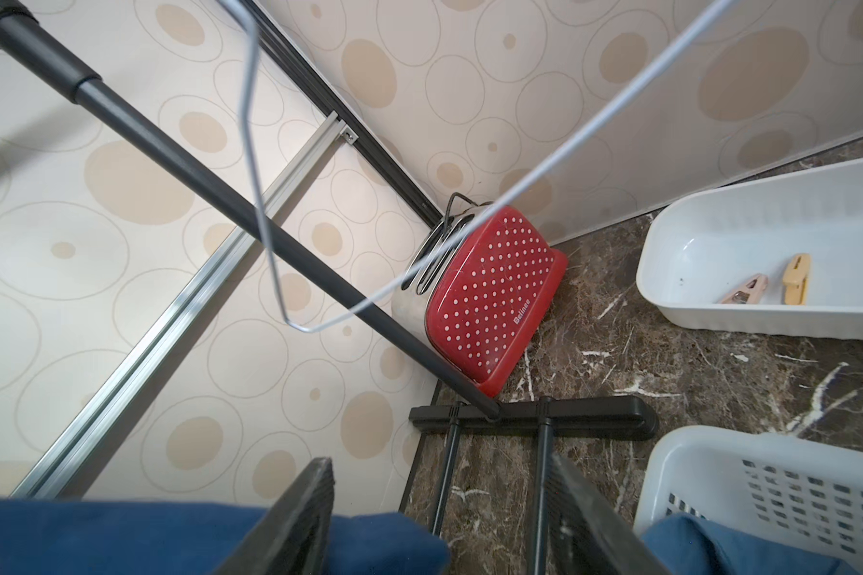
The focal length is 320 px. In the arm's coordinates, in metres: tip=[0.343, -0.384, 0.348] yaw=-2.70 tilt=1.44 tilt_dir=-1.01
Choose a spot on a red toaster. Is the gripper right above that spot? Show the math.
Red toaster: at (474, 302)
Going straight down, the gripper lands: below the picture
Gap right in the picture ≈ -0.103 m
Gap up in the picture ≈ 0.325 m
Picture right, in the arm's axes = (cos(yaw), sin(yaw)) = (cos(-2.70), sin(-2.70)) = (-0.904, -0.427)
Picture up, in the arm's axes = (-sin(yaw), cos(yaw)) = (0.427, -0.904)
Move = gap right × picture right + gap up × picture up = -0.103 × (-0.904, -0.427) + 0.325 × (0.427, -0.904) = (0.232, -0.250) m
Goal = tip + move = (0.343, -0.384) + (0.232, -0.250) = (0.575, -0.634) m
Distance to move = √(0.232² + (-0.250)²) = 0.341 m
Lined up (within 0.02 m)? 0.341 ≥ 0.02, so no
